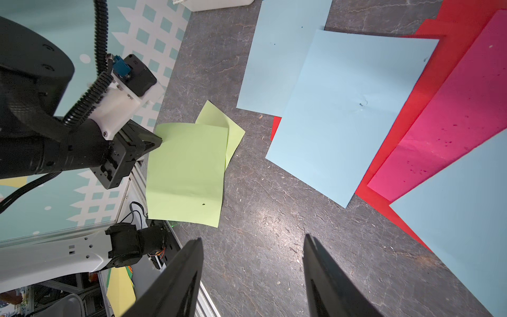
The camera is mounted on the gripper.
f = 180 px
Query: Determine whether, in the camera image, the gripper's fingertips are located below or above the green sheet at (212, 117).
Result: Below
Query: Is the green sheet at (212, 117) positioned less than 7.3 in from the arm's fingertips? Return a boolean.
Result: False
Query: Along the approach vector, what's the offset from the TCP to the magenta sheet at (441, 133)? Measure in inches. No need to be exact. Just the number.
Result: 5
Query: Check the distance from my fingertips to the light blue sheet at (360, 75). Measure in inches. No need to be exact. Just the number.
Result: 11
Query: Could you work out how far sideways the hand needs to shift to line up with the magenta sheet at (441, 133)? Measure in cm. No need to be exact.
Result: right: 21
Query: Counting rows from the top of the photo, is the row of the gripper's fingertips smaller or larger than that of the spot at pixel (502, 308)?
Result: Smaller
